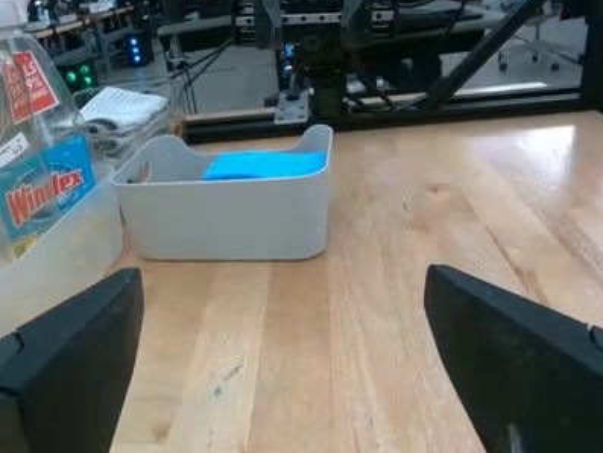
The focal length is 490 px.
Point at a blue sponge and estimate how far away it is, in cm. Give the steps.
Pixel: (242, 166)
Opposite edges: (208, 167), (325, 162)
Span in the image = sqrt((325 - 208)^2 + (167 - 162)^2) = 117 px
Physical span ≈ 10.5 cm
Distance = focal length * physical span / span in the image = 490 * 10.5 / 117 = 44.0 cm
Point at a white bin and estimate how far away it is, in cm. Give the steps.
Pixel: (195, 219)
Opposite edges: (117, 192), (328, 192)
Span in the image = 328 - 117 = 211 px
Physical span ≈ 18.0 cm
Distance = focal length * physical span / span in the image = 490 * 18.0 / 211 = 41.8 cm
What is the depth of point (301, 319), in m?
0.355
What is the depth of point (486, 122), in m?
0.681
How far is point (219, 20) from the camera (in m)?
1.139
